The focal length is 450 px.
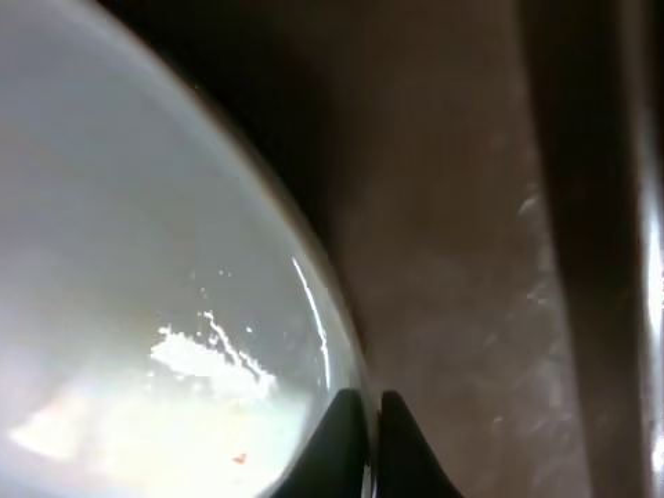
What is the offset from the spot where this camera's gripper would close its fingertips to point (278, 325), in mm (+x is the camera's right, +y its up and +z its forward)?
(-20, 16, 13)

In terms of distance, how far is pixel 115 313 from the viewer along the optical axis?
0.113 m

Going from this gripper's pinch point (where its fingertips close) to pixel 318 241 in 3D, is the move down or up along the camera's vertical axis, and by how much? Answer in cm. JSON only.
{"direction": "up", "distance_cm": 3.6}

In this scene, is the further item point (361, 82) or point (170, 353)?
point (170, 353)

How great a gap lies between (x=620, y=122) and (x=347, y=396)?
70 mm

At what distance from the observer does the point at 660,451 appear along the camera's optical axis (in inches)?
4.26

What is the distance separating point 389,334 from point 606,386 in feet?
0.175

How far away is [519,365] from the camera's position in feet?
0.338

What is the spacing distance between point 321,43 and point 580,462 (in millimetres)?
120

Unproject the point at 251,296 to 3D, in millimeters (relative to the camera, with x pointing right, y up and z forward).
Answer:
(-18, -11, 106)

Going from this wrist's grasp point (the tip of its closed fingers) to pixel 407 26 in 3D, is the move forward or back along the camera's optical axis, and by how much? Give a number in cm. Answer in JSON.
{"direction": "back", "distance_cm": 2.1}

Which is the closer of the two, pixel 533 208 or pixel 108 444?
pixel 533 208

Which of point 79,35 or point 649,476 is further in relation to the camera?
point 649,476

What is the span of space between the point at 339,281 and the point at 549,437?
6.9cm

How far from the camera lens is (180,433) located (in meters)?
0.123

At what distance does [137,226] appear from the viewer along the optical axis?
4.07 inches

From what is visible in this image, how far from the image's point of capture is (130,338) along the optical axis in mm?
115

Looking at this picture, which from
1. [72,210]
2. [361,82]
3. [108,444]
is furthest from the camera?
[108,444]

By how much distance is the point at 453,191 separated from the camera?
8.6cm

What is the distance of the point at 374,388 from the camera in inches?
4.49

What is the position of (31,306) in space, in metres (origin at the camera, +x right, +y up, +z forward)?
(-0.073, -0.014, 0.116)

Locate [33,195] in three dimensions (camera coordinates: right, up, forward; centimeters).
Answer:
(-6.5, 1.2, 10.4)

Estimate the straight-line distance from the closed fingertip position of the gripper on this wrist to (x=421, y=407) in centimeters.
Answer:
2.6

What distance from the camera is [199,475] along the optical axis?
127 millimetres

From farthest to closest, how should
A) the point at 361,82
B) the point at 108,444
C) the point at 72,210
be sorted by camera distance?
the point at 108,444 > the point at 72,210 > the point at 361,82

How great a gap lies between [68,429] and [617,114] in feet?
0.500

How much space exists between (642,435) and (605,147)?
3.07 inches
